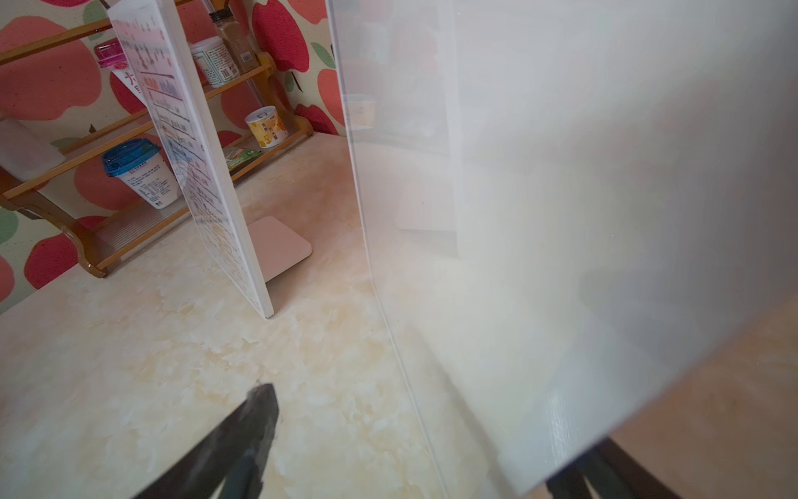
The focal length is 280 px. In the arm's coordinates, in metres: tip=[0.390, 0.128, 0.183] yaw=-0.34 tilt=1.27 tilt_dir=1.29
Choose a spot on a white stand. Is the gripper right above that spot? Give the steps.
White stand: at (281, 246)
Spot straight below the gripper: (447, 482)
Error right in the image ≈ -0.224 m
Error up in the image ≈ 0.267 m
Image right, in the arm's axes = (cos(yaw), sin(yaw)) = (cos(-0.34), sin(-0.34)) = (0.943, -0.333)
Image up, in the arm's axes = (-sin(yaw), cos(yaw)) = (0.333, 0.943)
Move = error right · image right + error up · image up = -0.224 · (0.943, -0.333) + 0.267 · (0.333, 0.943) = (-0.122, 0.326) m
New position = tip + move = (0.390, 0.128) + (-0.122, 0.326) = (0.268, 0.454) m
Distance to move = √((-0.122)² + 0.326²) = 0.348 m
Lined up (within 0.02 m)? 0.348 ≥ 0.02, so no
